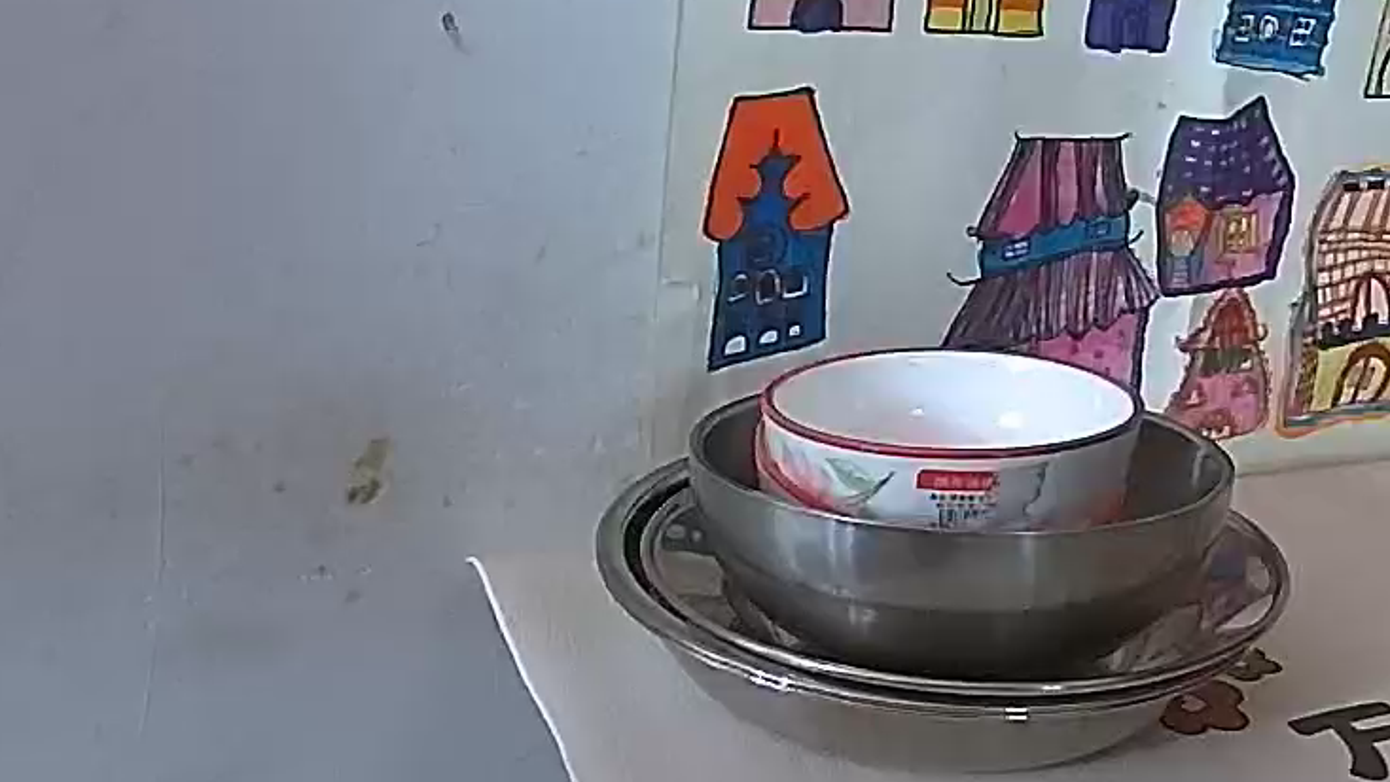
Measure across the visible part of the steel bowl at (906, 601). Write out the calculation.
Real size ≈ 11.0 cm
Opposite edges: (706, 534), (1208, 553)
Size in pixels = sqrt((1208 - 706)^2 + (553 - 534)^2) = 502 px
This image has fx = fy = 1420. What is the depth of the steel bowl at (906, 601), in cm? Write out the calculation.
Distance from the camera = focal length * real size / size in pixels = 1420 * 11.0 / 502 = 31.1 cm
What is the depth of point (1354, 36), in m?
0.465
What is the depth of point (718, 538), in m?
0.307
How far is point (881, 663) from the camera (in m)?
0.298
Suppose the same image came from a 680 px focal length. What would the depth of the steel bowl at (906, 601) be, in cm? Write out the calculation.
Distance from the camera = focal length * real size / size in pixels = 680 * 11.0 / 502 = 14.9 cm
